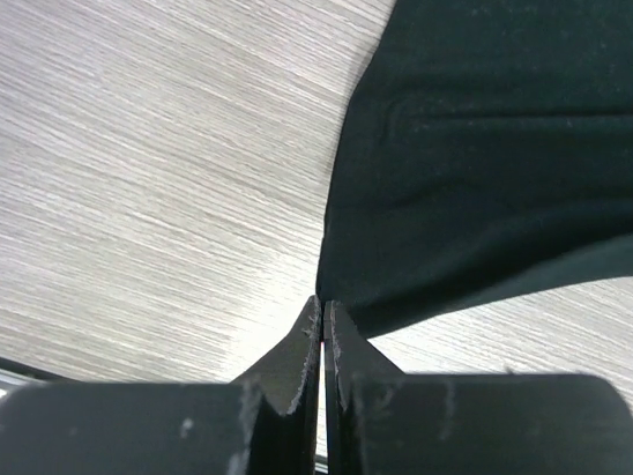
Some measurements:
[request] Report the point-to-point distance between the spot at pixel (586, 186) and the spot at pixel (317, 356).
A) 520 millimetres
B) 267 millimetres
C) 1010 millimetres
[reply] B
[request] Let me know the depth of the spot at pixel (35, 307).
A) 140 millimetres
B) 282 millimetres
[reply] B
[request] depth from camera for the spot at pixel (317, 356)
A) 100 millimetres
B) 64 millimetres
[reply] A
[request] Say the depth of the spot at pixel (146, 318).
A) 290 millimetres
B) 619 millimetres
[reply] A
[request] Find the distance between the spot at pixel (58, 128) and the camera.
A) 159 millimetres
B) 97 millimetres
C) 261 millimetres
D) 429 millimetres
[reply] C
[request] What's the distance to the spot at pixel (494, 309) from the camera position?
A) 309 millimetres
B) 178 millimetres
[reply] A
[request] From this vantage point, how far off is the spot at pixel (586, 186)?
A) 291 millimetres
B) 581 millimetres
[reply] A
